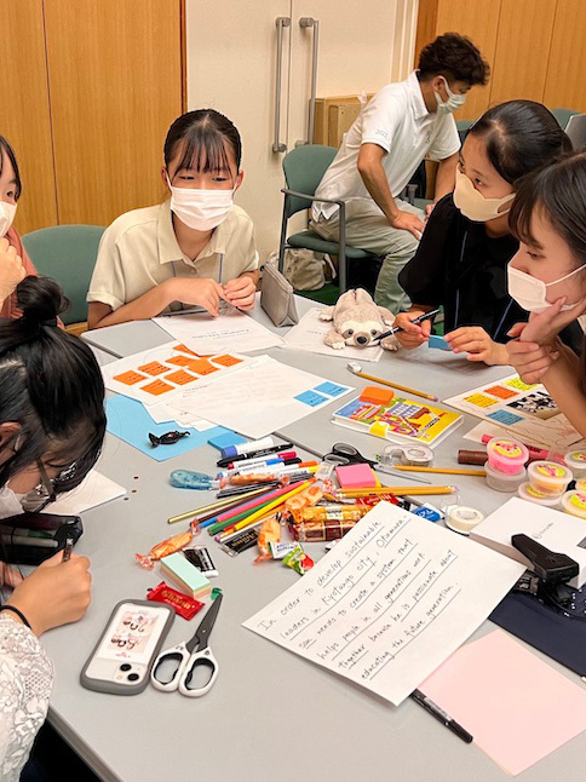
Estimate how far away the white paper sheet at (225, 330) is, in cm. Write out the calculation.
Endpoints: (152, 319), (282, 343)
Actual size ≈ 34.0 cm
Apparent size = sqrt((282 - 152)^2 + (343 - 319)^2) = 132 px
Focal length ≈ 780 px
Depth = focal length * actual size / apparent size = 780 * 34.0 / 132 = 200.9 cm
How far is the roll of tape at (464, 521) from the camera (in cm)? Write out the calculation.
Endpoints: (444, 517), (484, 517)
Actual size ≈ 6.2 cm
Apparent size = 484 - 444 = 40 px
Depth = focal length * actual size / apparent size = 780 * 6.2 / 40 = 120.9 cm
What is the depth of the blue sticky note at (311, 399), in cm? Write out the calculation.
Endpoints: (293, 398), (328, 398)
Actual size ≈ 7.3 cm
Apparent size = 328 - 293 = 35 px
Depth = focal length * actual size / apparent size = 780 * 7.3 / 35 = 162.7 cm
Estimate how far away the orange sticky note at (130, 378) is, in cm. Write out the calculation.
Endpoints: (113, 380), (146, 377)
Actual size ≈ 7.4 cm
Apparent size = sqrt((146 - 113)^2 + (380 - 377)^2) = 33 px
Depth = focal length * actual size / apparent size = 780 * 7.4 / 33 = 174.9 cm
